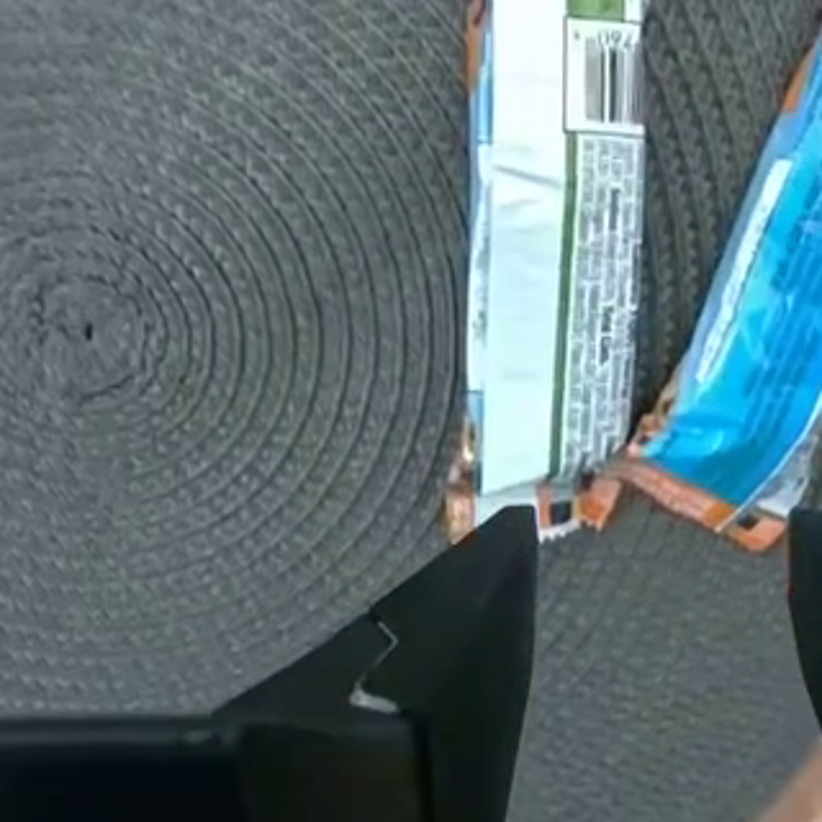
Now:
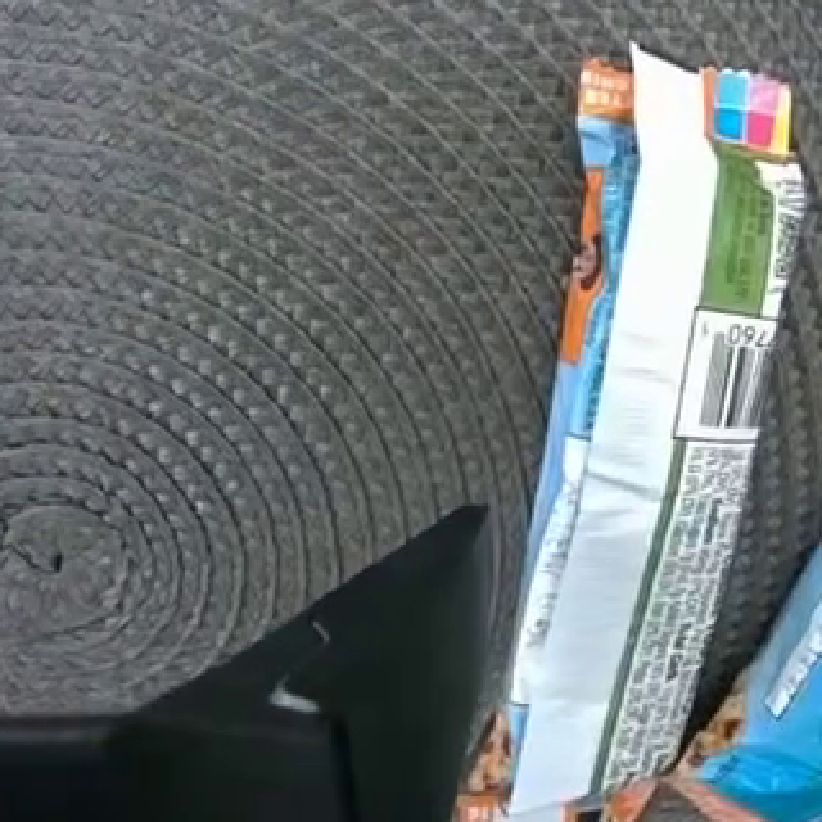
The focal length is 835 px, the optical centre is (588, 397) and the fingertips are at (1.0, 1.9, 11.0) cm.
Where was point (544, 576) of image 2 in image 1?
[477, 271]
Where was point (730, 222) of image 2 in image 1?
out of view
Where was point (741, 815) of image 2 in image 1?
[696, 498]
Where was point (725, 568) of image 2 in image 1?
[637, 254]
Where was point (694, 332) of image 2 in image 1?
[567, 38]
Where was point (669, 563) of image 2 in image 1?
[582, 249]
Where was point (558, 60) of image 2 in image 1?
out of view
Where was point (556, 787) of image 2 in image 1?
[519, 466]
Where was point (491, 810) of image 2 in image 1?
[471, 501]
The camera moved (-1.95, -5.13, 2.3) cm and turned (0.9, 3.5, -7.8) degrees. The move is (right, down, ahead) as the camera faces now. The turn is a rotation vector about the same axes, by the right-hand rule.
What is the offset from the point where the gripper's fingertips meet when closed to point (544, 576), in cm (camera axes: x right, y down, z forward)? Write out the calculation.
In image 1: (477, 271)
Lens distortion: small
Without the rotation = (477, 271) rotated by (-0.9, -3.5, 7.8) degrees = (443, 266)
Disparity in y = 266 − 576 = -310 px
Pixels from centre = 266 − 397 = -131 px
Depth = (focal length × move down − pixels from centre × move ahead) / disparity = (835 × (-5.13) − (-131) × 2.3) / (-310) = (-4283.55 − (-301.3)) / (-310) = -3982.25 / (-310) = 12.8 cm
Right of the camera = (x − centre x) × depth / focal length = (544 − 588) × 12.8 / 835 = -0.7 cm
Down from the camera = (y − centre y) × depth / focal length = (576 − 397) × 12.8 / 835 = 2.7 cm
From the fingertips = (right, down, depth) − fingertips = (-0.7, 2.7, 12.8) − (1.0, 1.9, 11.0) = (-1.7, 0.8, 1.8) cm
Would the fingertips close on that exact spot? maybe
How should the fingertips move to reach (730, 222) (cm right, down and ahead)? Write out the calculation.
In image 1: out of view, so can't triangulate
Depth by eye ≈ 12.1 cm
Right of the camera = (x − centre x) × depth / focal length = (730 − 588) × 12.1 / 835 = 2.1 cm
Down from the camera = (y − centre y) × depth / focal length = (222 − 397) × 12.1 / 835 = -2.5 cm
From the fingertips = (right, down, depth) − fingertips = (2.1, -2.5, 12.1) − (1.0, 1.9, 11.0) = (1.1, -4.4, 1.1) cm
Would the fingertips close on that exact spot? no
